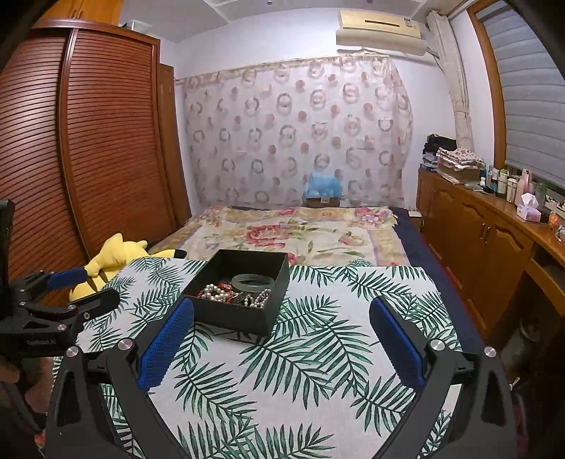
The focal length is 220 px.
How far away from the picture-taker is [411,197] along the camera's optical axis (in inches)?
75.76

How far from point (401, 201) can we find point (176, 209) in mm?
2037

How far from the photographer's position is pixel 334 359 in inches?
9.00

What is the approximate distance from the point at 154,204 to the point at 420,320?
1.416 metres

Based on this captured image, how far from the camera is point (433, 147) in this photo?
1480 millimetres

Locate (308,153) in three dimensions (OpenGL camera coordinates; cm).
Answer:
(26.2, 82.1, -197.7)

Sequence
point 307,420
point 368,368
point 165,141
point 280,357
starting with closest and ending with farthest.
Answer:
point 307,420, point 368,368, point 280,357, point 165,141

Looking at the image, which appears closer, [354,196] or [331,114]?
[331,114]

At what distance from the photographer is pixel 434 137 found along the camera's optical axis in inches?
57.28

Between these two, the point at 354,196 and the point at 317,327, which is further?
the point at 354,196

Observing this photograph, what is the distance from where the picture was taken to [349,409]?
167 mm

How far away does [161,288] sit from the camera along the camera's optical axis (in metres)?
0.378

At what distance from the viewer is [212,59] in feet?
5.433

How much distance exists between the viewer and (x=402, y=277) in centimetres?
34.4

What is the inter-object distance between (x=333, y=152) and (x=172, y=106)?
1.811 m

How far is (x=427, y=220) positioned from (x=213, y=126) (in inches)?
90.88

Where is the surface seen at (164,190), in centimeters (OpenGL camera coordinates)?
(-78.0, 31.9, -128.2)

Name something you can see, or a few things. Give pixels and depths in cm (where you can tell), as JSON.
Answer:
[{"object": "box", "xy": [232, 316], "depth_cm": 26.6}, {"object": "bangle", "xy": [253, 282]}, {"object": "slatted wardrobe", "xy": [89, 141]}]
